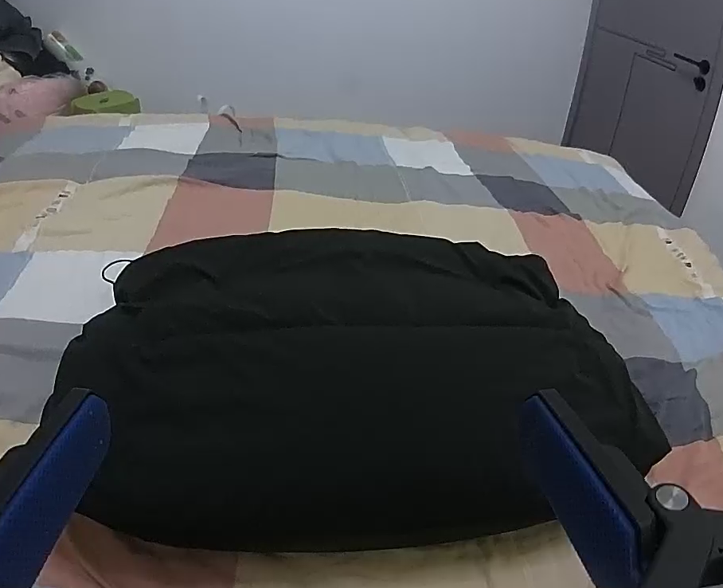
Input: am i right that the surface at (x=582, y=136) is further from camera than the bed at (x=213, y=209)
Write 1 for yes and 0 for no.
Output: 1
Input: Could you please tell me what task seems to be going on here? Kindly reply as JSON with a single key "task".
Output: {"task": "folding or handling a black garment or cloth item on a bed"}
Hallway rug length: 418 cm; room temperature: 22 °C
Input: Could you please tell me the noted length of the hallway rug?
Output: 418 cm
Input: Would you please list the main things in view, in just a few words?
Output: Black fabric item, patchwork bedding, door, wall, gripper jaws
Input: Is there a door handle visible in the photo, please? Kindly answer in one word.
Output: Yes
